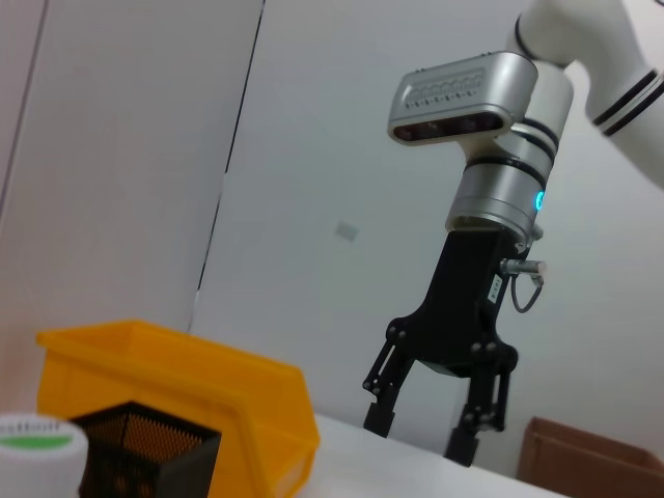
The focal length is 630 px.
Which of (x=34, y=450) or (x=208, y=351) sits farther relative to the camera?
(x=208, y=351)

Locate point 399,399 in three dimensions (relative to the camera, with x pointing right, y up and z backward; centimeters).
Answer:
(10.3, -20.5, -87.5)

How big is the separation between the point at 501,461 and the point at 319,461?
224.3 centimetres

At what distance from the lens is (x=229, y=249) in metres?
0.929

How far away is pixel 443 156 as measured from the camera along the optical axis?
86.2 cm

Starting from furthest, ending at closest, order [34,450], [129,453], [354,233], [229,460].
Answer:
[354,233] > [229,460] > [129,453] > [34,450]

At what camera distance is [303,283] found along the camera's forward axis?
0.904 metres

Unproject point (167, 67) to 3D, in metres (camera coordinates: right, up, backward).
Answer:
(-0.181, 0.211, -0.729)

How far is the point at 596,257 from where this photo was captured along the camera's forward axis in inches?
102.91

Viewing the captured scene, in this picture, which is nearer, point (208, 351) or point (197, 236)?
point (208, 351)

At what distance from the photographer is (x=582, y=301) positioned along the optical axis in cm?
263.1

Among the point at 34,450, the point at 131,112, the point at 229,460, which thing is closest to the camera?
the point at 34,450

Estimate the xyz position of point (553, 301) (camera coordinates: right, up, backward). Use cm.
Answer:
(95.1, -20.7, -265.4)

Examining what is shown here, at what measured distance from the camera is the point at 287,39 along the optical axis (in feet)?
2.989

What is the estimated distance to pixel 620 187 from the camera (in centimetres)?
258.8

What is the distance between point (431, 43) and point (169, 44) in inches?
13.99

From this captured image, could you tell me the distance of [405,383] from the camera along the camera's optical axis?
87.4 centimetres

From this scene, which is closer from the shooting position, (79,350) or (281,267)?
(79,350)

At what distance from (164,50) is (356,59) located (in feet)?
0.939

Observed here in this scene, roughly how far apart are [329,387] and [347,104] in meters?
0.402

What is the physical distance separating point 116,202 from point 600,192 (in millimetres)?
2344

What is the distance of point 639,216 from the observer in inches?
101.45

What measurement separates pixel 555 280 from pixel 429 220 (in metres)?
1.968
